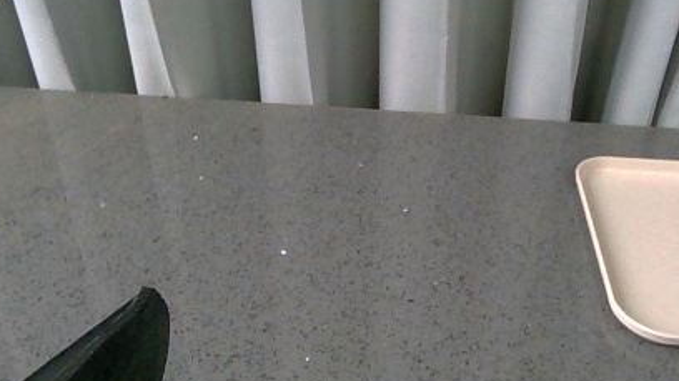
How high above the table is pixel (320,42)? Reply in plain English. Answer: It's 7.2 cm up.
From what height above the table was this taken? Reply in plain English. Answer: The camera is at 30.3 cm.
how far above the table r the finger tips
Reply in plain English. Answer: I'd estimate 23.3 cm.
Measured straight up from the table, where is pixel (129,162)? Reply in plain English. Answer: It's 0.0 cm up.
